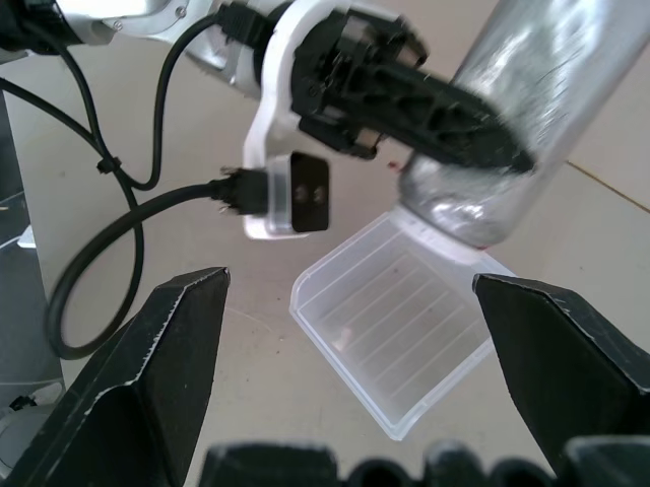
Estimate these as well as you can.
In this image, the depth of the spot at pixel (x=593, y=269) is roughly 0.25 meters.
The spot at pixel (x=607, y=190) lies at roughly 0.28 meters from the camera.
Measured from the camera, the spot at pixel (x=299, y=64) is 0.16 meters away.
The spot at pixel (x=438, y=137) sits 0.14 meters from the camera.
